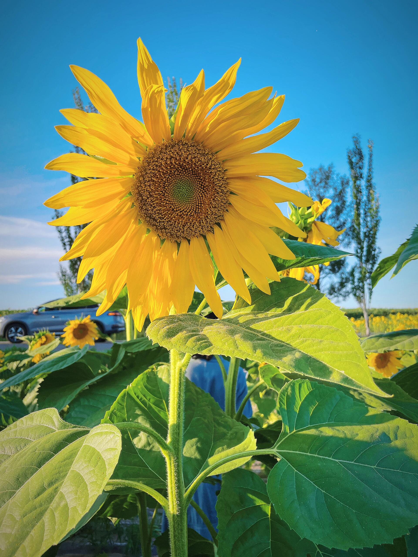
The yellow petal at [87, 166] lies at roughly 0.458 metres from the camera.
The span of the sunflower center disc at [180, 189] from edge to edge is 0.100 metres.
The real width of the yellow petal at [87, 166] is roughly 0.019 metres.
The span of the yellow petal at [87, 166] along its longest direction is 0.078 metres.
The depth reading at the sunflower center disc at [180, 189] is 0.562 metres.
